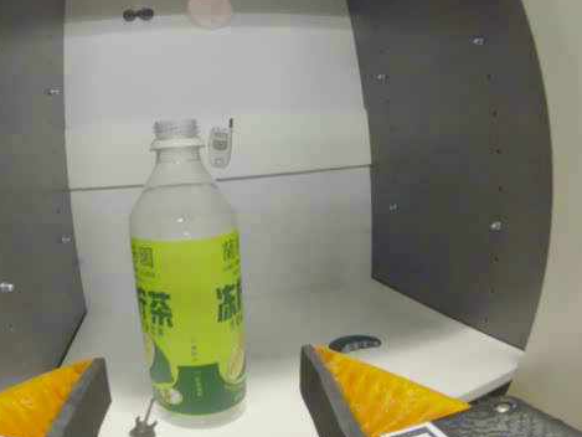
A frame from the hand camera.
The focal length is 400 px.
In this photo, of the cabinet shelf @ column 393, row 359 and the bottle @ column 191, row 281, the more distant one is the cabinet shelf.
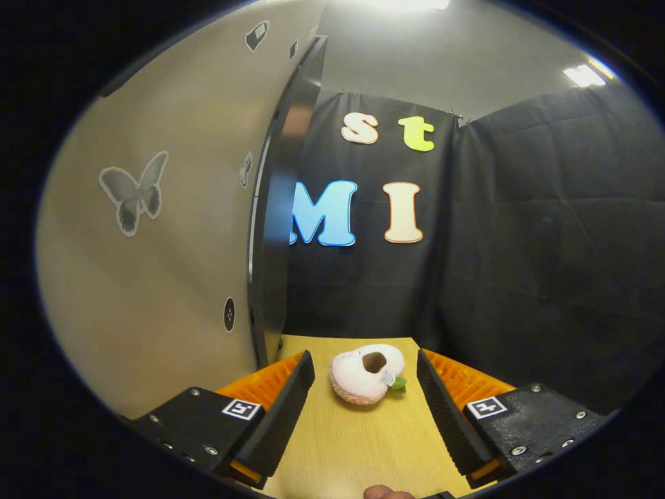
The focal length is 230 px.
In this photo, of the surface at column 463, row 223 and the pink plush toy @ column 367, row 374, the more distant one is the surface at column 463, row 223.
